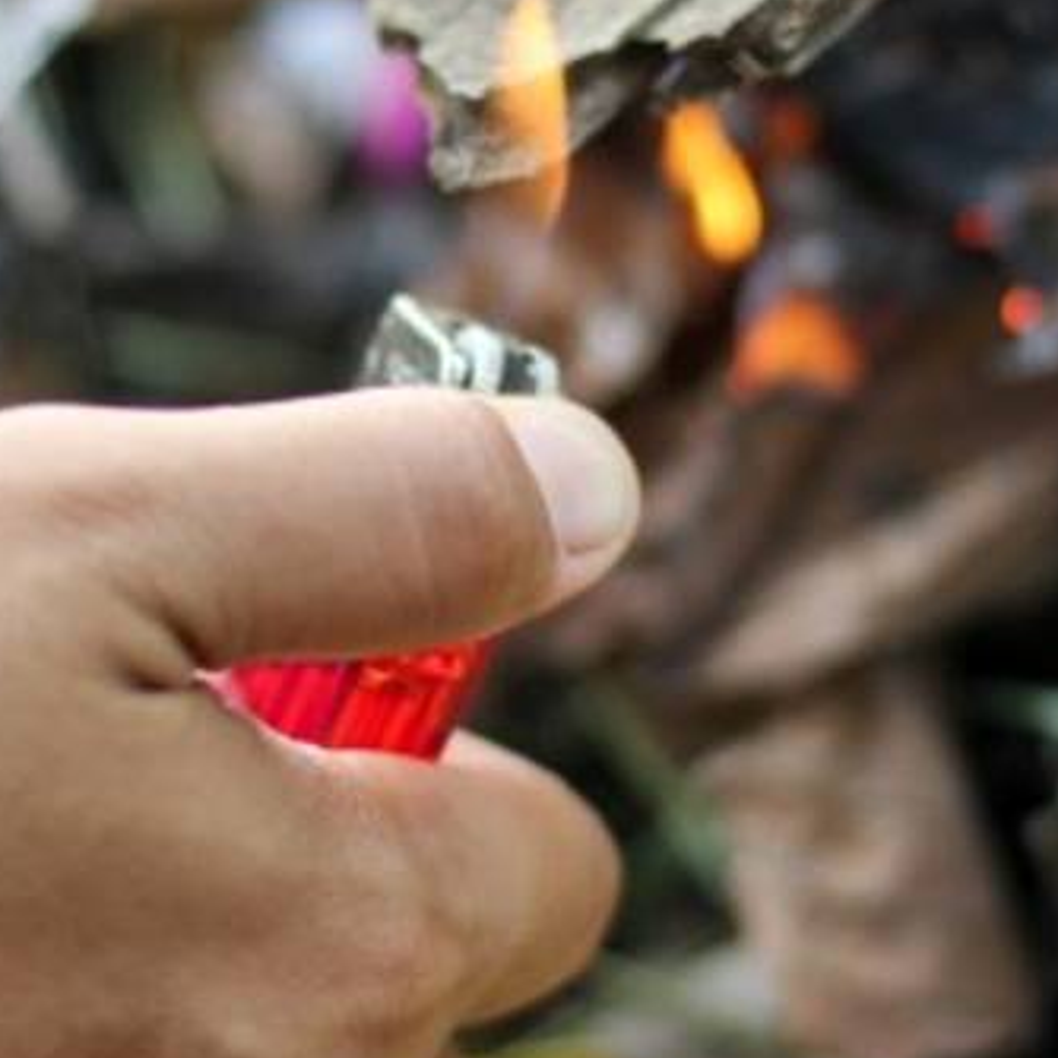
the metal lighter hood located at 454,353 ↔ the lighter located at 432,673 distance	30mm
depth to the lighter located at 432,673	385mm
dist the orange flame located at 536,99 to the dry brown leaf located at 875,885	150mm
